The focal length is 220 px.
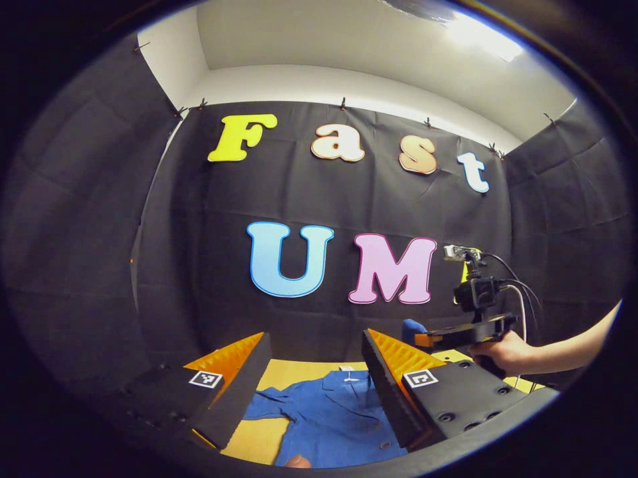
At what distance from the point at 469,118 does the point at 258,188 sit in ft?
5.317

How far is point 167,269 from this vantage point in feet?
2.349

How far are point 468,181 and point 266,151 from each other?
1032 mm

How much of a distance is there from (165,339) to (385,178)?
1.267 m

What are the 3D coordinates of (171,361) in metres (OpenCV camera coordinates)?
(-0.668, 0.627, 0.630)

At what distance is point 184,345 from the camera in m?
0.698

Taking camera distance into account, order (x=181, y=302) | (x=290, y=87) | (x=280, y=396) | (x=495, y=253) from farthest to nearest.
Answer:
(x=290, y=87) → (x=495, y=253) → (x=181, y=302) → (x=280, y=396)

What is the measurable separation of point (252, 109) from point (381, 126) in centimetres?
66.5

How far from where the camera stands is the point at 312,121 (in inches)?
34.97

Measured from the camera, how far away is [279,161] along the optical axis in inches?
32.84

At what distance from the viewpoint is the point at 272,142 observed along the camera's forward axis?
0.843 m

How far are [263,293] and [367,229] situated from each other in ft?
1.640

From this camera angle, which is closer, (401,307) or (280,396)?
(280,396)

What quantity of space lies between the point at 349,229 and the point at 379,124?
65.8 centimetres

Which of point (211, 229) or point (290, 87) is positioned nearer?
point (211, 229)

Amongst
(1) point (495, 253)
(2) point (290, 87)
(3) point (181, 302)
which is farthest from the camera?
(2) point (290, 87)

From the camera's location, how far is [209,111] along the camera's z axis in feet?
2.753

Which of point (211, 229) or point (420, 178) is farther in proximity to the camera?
point (420, 178)

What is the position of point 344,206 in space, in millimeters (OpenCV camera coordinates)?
(103, -150, 837)

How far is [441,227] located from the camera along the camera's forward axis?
846mm

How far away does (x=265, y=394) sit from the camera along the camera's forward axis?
1.497 feet

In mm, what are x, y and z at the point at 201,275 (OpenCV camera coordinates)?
(-478, 166, 762)

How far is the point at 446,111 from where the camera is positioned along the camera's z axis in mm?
1016
